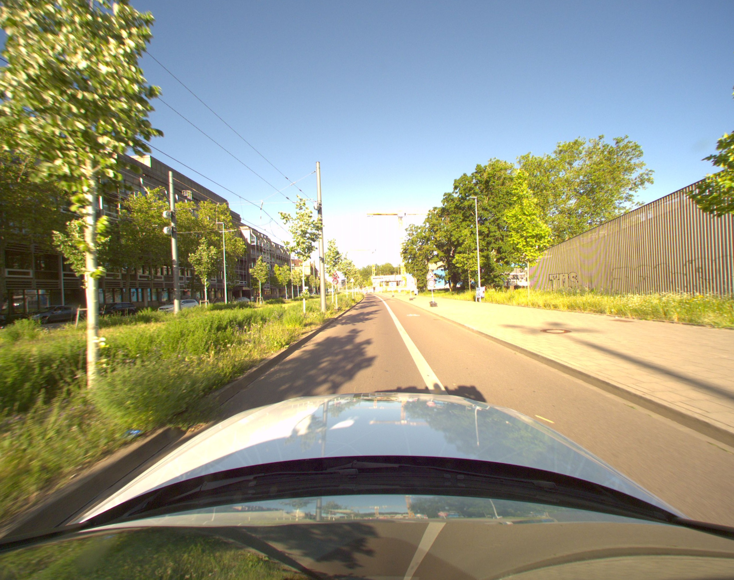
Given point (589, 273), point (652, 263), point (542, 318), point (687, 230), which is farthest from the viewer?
point (589, 273)

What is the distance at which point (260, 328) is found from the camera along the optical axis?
905 centimetres

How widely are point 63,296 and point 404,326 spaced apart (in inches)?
1826

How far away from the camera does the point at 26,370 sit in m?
3.38

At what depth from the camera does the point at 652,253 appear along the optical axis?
16612mm

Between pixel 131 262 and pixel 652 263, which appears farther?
pixel 131 262

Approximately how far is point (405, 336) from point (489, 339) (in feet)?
8.27

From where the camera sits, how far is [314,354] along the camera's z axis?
6.77 m

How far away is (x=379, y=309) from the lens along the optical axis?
70.3 ft

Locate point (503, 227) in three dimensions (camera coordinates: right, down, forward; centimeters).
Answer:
(1486, -683, 3120)

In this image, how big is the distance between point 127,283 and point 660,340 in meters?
47.5

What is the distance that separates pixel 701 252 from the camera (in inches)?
548

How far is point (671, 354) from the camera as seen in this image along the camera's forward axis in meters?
5.09

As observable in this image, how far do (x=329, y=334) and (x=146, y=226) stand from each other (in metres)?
35.4

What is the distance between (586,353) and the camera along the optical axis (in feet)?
18.2

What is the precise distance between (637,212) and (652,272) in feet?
12.9

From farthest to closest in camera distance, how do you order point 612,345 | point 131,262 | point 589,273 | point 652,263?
point 131,262 → point 589,273 → point 652,263 → point 612,345

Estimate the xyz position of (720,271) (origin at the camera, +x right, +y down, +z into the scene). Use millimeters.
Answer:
(16599, -784, 13072)

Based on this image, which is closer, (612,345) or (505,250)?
(612,345)

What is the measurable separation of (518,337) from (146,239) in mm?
38808

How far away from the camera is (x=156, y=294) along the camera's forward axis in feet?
150

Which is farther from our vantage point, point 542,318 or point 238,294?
point 238,294

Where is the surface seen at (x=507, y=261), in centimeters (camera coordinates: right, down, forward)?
(1695, -334, 3449)
